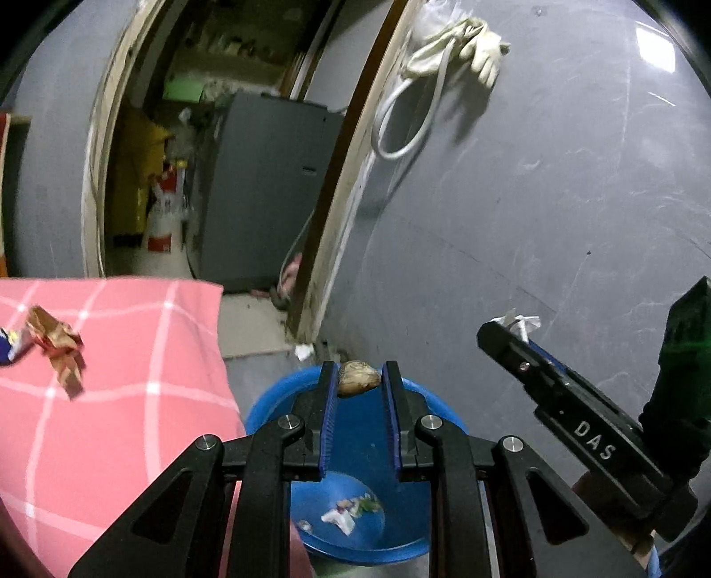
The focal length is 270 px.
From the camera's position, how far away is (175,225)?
123.7 centimetres

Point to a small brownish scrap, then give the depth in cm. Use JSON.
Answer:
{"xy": [358, 377], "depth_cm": 11.1}

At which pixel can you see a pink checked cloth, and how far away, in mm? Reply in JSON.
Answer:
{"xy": [133, 401], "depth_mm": 126}

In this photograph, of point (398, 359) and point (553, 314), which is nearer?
point (553, 314)

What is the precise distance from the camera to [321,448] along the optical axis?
6.8 centimetres

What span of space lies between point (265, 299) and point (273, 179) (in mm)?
543

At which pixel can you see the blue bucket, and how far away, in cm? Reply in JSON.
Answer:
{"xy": [267, 406], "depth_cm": 28.7}

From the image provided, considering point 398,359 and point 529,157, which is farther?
point 398,359

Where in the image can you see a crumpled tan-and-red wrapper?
(57, 343)

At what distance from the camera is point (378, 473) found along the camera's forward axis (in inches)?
16.75

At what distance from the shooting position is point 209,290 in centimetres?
28.4

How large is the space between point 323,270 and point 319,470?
84.7 cm

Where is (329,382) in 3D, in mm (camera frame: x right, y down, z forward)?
(-10, 31, 98)

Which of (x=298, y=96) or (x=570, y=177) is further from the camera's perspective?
(x=298, y=96)

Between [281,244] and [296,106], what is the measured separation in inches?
23.21

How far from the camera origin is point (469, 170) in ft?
1.924

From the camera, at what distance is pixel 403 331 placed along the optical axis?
79.2 cm

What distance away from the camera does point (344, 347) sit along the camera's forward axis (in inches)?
40.24

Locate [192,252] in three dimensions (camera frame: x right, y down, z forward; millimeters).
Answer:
(-770, -223, 1099)

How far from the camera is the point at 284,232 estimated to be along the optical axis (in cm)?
111.5

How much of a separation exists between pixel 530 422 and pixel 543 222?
1.450ft
